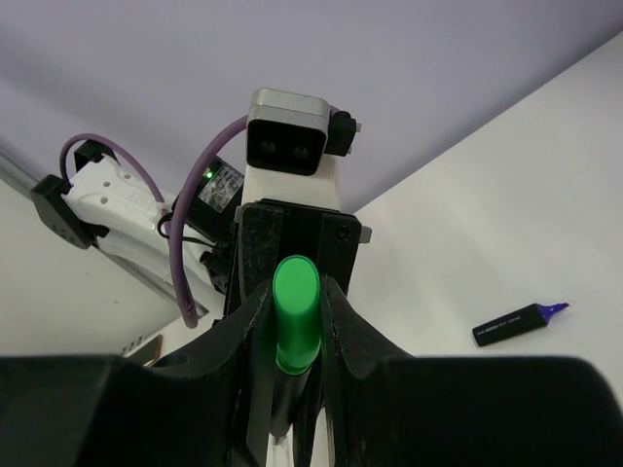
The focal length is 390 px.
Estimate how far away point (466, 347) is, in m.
0.431
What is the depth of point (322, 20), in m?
0.587
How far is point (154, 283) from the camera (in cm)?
82.0
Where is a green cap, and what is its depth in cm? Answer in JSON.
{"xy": [297, 281], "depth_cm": 12.2}
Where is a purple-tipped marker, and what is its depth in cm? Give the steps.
Position in the image: (535, 316)
Edge pixels: (474, 336), (569, 305)
Apparent span = √((569 - 474)² + (336 - 305)²) = 100 px
Real span ≈ 10.0 cm
Depth = focal length · real span / apparent span = 390 · 10.0 / 100 = 39.0 cm
